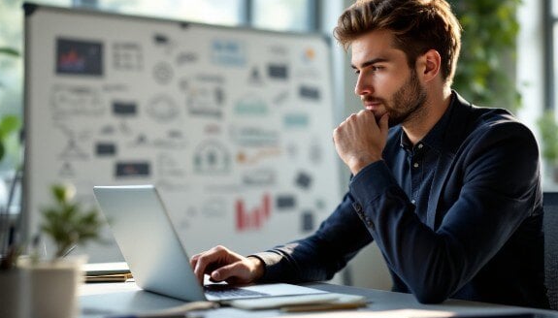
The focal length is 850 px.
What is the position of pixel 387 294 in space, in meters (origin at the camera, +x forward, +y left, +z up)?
(1.62, -0.21, -0.26)

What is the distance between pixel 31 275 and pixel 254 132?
133 inches

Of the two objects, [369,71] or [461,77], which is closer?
[369,71]

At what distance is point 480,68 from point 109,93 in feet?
6.77

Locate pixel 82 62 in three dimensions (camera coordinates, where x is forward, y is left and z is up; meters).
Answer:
(3.92, 0.91, 0.44)

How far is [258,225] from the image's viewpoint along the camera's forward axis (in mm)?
4389

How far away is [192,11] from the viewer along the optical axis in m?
4.68

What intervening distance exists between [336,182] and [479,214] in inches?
123

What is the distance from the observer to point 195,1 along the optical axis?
185 inches

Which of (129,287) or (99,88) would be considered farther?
(99,88)

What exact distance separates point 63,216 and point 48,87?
2.87 m

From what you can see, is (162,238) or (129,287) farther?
(129,287)

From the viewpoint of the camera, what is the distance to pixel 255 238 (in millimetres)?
4354

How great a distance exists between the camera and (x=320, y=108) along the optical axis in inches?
185

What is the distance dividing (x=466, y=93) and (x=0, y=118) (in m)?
2.46

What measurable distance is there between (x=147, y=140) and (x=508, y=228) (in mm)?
2667

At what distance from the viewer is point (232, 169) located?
434 cm

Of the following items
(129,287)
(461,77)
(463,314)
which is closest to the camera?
(463,314)

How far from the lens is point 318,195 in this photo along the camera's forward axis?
4.66 meters

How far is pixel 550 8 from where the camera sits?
16.3 feet

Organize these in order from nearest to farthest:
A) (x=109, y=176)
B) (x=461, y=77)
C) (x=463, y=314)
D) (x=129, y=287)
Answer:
(x=463, y=314), (x=129, y=287), (x=109, y=176), (x=461, y=77)

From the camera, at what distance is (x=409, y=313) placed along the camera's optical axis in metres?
1.37

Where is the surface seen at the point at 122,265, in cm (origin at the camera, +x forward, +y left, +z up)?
(205, 38, -26)
